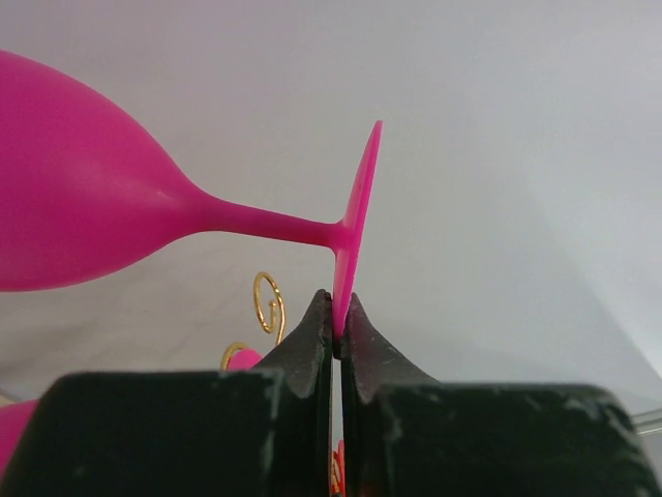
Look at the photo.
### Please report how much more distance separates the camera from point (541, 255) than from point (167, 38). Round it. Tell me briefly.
By about 7 in.

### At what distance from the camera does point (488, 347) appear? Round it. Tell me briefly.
21 in.

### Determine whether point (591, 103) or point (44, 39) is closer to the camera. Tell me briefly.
Point (44, 39), I think.

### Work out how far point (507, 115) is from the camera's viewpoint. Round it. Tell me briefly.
12 in from the camera.

